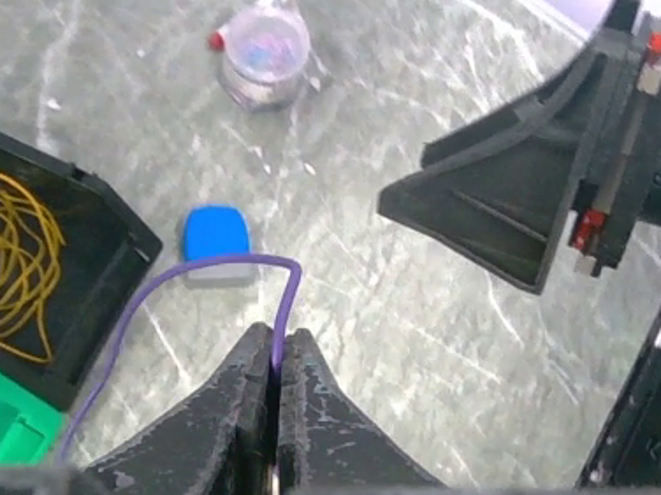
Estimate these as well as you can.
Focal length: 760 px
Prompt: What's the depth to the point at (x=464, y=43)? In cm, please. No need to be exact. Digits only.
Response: 64

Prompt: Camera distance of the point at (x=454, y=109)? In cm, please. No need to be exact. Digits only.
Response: 61

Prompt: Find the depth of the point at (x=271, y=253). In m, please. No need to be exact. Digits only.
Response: 0.53

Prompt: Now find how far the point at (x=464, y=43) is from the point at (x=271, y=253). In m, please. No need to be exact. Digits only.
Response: 0.26

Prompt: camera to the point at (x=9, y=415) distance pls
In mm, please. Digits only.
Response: 449

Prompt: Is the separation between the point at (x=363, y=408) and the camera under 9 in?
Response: Nope

